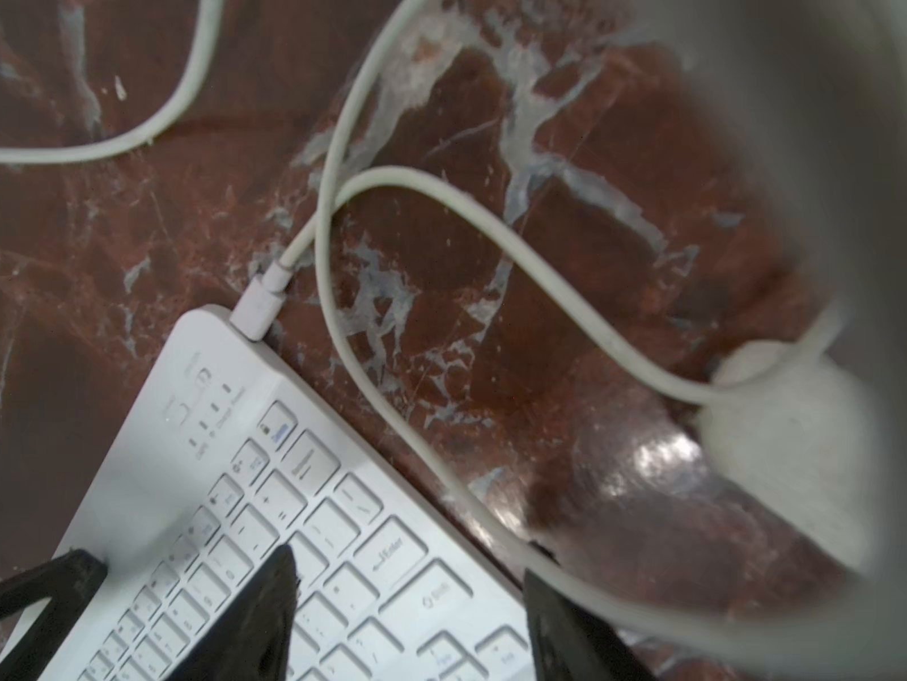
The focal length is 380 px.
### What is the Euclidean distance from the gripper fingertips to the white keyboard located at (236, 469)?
6.4 centimeters.

